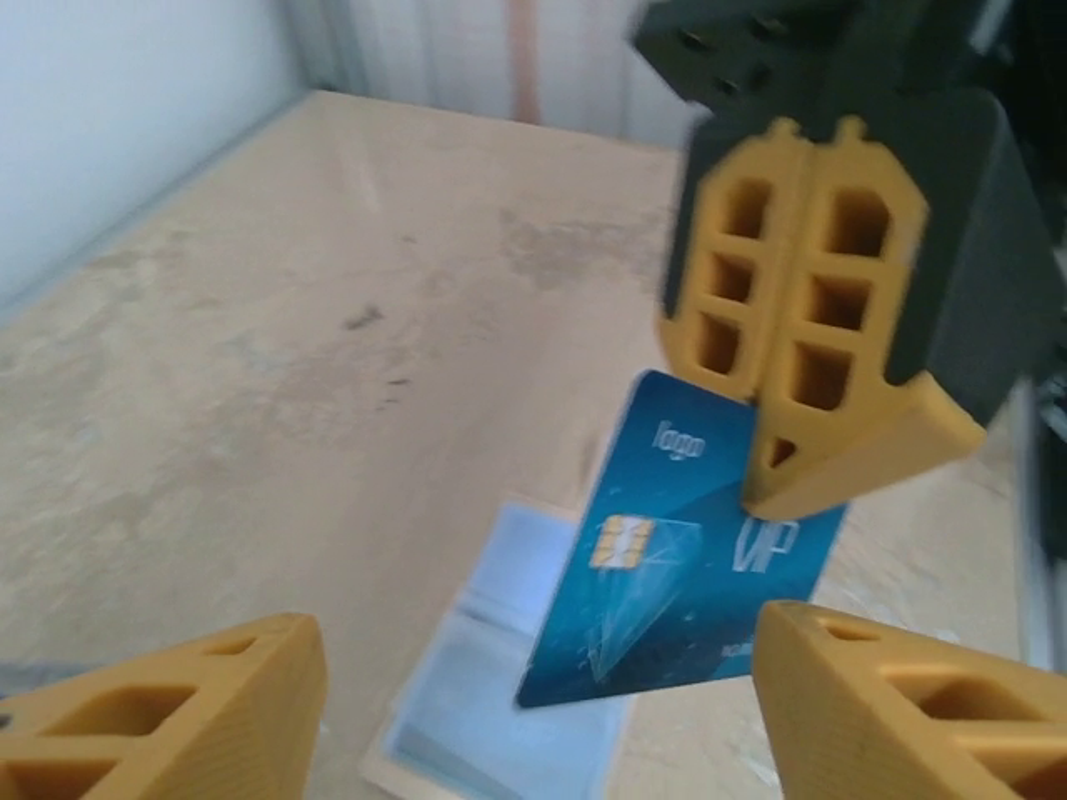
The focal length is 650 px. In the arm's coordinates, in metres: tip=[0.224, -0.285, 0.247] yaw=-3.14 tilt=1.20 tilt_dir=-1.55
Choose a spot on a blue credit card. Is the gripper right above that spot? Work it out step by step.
Blue credit card: at (672, 570)
Going straight down, the gripper lands at: (532, 634)
Offset right in the picture ≈ 0.023 m
Offset up in the picture ≈ 0.013 m
Picture right, in the arm's axes = (cos(yaw), sin(yaw)) = (cos(-3.14), sin(-3.14)) = (-1.000, -0.002)
Picture up, in the arm's axes = (-sin(yaw), cos(yaw)) = (0.002, -1.000)
Move = offset right × picture right + offset up × picture up = 0.023 × (-1.000, -0.002) + 0.013 × (0.002, -1.000) = (-0.023, -0.013) m
New position = tip + move = (0.224, -0.285) + (-0.023, -0.013) = (0.201, -0.298) m
Distance to move = √((-0.023)² + (-0.013)²) = 0.026 m
Lined up (within 0.02 m)? 0.026 ≥ 0.02, so no
